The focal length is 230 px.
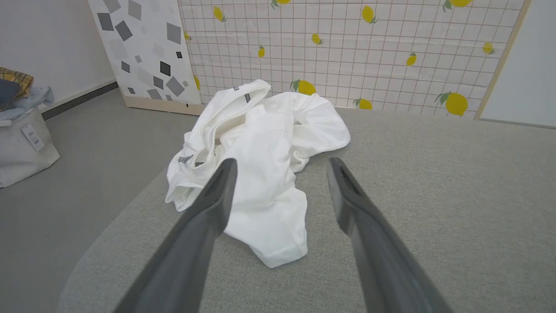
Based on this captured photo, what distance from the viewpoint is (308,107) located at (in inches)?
14.74

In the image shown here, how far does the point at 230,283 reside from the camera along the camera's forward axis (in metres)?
0.218

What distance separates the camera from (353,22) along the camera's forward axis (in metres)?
0.811

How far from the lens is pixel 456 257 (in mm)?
217

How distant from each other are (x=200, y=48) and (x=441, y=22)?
0.958 meters

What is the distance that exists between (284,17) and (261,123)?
752 mm

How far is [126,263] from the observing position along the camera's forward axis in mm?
245

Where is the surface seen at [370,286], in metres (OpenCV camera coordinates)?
(0.025, 0.036, 0.063)

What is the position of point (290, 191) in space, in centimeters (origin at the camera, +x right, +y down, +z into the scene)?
(1.5, 3.9, 26.3)

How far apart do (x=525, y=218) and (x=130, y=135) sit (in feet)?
4.549

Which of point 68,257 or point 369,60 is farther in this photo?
point 369,60

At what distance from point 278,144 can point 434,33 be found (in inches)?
32.78

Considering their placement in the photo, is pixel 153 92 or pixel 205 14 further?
pixel 153 92

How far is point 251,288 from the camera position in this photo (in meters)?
0.213

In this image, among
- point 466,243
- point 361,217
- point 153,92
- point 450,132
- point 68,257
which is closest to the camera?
point 361,217

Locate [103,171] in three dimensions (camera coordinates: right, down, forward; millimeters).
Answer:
(-729, 63, 935)

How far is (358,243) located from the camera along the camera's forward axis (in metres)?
0.073

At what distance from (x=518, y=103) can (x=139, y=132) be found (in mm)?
1801

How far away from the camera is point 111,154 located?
1.031 metres

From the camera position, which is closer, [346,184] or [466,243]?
[346,184]

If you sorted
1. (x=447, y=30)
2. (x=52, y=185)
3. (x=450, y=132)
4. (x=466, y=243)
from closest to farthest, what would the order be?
(x=466, y=243)
(x=450, y=132)
(x=447, y=30)
(x=52, y=185)

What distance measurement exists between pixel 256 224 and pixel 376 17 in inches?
34.09

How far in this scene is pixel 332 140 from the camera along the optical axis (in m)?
0.326
